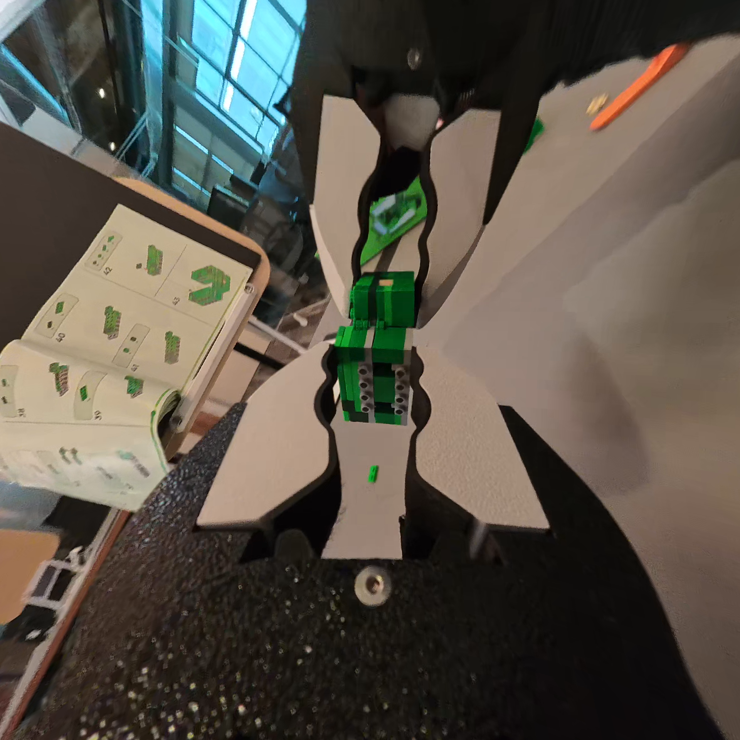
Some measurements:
Input: Estimate the camera's range to the surface at 126,0. [inches] No need to be exact. Just the number.
Output: 120
Input: What's nearer the camera in this picture, the surface at 557,211 or the surface at 602,233?
Output: surface at 602,233
Input: What depth would a depth sensor at the camera report for the surface at 92,128, in inches? No need to be exact. Just the number.
Output: 154
